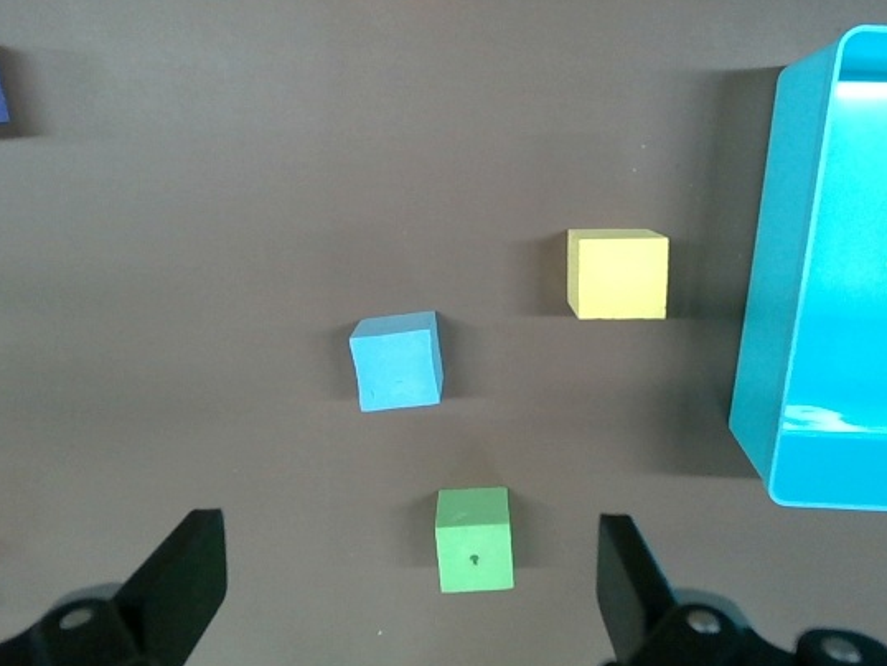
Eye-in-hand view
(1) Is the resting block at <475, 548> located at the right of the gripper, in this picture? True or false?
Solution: true
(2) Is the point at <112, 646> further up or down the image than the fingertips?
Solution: The point at <112, 646> is further down in the image.
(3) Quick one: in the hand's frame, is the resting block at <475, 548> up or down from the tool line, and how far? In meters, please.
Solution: Looks like 0.185 meters down.
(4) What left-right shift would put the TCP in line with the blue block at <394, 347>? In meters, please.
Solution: 0.034 meters left to line up with the blue block at <394, 347>.
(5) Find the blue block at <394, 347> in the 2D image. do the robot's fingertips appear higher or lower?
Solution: In the 2D image, the robot's fingertips appear lower than the blue block at <394, 347>.
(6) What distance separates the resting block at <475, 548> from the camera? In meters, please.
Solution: Close to 0.516 meters.
